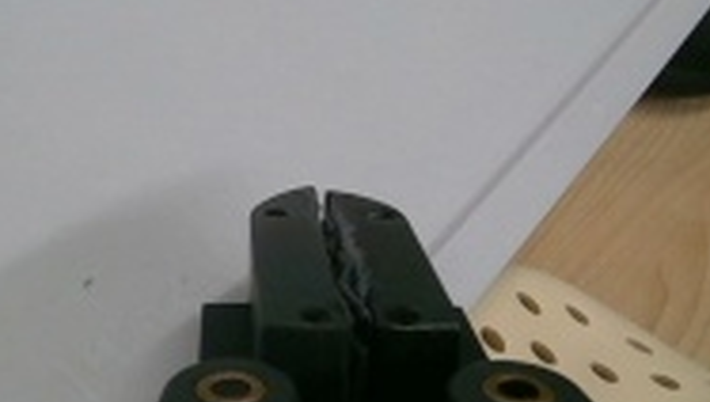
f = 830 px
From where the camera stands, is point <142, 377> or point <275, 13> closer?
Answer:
Point <142, 377>
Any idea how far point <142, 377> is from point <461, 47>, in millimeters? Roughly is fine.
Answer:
87 mm
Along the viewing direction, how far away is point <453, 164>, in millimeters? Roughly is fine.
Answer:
140 mm
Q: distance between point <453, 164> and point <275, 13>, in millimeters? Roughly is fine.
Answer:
39 mm
